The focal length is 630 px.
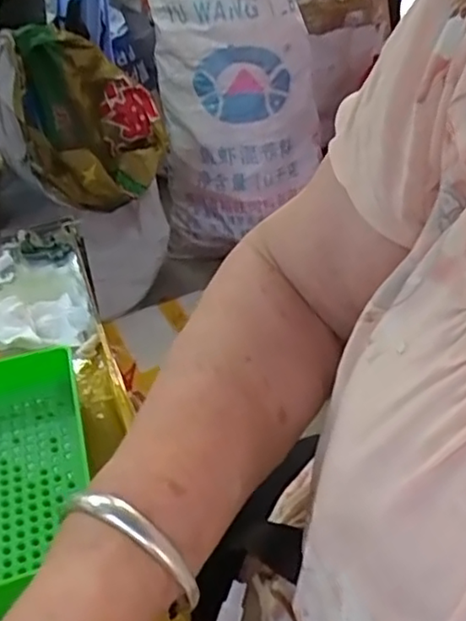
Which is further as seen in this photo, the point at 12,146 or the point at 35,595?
the point at 12,146

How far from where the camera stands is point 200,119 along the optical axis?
1433mm

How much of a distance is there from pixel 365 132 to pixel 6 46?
1.067m

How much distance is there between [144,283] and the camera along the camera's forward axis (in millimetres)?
1580

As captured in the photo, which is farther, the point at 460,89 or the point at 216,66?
the point at 216,66

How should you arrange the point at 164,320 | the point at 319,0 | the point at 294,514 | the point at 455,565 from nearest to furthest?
the point at 455,565 → the point at 294,514 → the point at 164,320 → the point at 319,0

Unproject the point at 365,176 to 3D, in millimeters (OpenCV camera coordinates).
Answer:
(55, -56, 260)

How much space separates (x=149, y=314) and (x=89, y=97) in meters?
0.503

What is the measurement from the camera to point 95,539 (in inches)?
9.10

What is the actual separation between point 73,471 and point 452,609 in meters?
0.238

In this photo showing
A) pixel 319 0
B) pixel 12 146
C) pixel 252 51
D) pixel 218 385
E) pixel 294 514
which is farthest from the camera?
pixel 319 0

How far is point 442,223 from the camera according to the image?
22.3 cm

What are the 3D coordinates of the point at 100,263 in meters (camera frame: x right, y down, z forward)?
(-0.302, -0.107, 1.456)

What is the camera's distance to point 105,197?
1.234 m

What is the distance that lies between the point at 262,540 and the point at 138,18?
2.231 meters

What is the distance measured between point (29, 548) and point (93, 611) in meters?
0.144

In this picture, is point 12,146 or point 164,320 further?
point 164,320

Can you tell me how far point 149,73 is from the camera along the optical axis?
2.226 metres

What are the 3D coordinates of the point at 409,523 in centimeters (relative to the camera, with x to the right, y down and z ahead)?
(5.5, 6.7, 20.1)

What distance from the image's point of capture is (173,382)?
30.0 centimetres

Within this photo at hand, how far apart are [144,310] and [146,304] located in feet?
0.150

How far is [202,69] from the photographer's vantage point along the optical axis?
4.424 ft

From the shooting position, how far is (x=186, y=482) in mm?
254
